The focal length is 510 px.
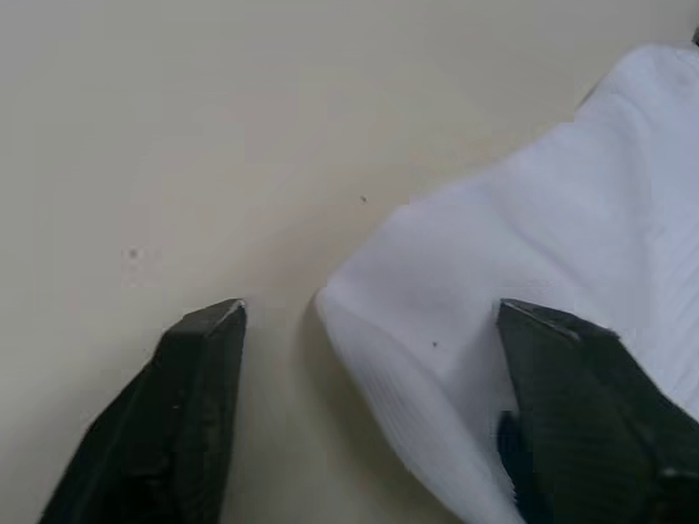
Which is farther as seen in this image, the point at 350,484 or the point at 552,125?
the point at 552,125

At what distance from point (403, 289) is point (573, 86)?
119 mm

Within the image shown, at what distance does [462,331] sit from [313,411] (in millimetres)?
33

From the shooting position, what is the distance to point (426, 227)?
0.370ft

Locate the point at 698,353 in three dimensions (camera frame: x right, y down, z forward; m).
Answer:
(0.080, 0.021, 0.121)

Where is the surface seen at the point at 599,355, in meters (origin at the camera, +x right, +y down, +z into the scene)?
(0.034, 0.013, 0.071)

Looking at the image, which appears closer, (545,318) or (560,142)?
(545,318)

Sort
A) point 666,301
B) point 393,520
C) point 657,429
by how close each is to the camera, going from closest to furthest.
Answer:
point 657,429 < point 393,520 < point 666,301

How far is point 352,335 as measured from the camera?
9.5 cm

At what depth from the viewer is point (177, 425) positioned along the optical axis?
6.1 cm

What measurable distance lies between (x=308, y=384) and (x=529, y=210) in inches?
2.70

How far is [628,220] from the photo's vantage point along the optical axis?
0.445 ft

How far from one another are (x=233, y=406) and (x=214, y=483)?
0.55 inches

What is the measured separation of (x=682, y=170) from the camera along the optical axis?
0.155 metres

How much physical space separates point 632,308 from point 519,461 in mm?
57

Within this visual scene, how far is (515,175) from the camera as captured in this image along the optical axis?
13.4cm

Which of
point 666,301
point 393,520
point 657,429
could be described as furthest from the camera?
point 666,301

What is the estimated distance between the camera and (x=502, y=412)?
0.093 metres

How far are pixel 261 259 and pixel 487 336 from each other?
0.052 meters

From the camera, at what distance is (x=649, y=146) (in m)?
0.157

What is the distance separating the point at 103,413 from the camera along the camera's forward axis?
0.064 meters

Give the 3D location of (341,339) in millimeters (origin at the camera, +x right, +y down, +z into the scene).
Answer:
(-1, 14, 96)

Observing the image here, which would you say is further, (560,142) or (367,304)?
(560,142)
